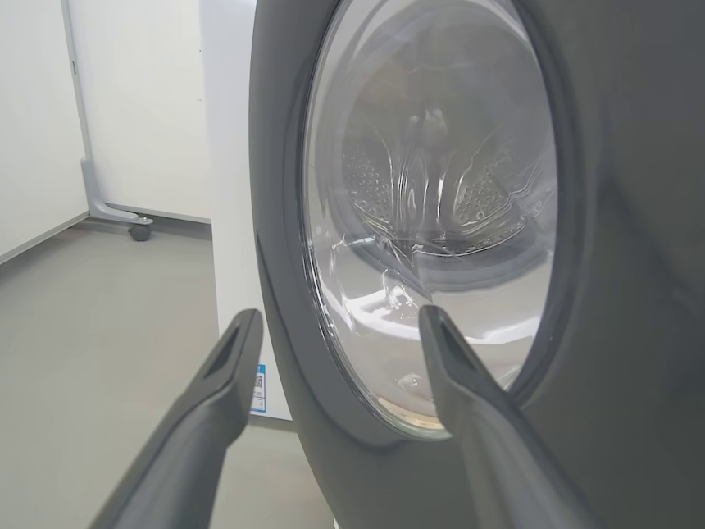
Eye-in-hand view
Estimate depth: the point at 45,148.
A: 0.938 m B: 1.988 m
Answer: A
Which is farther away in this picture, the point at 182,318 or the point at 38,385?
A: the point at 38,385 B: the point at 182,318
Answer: B
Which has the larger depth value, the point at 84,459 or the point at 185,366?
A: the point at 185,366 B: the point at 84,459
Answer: A
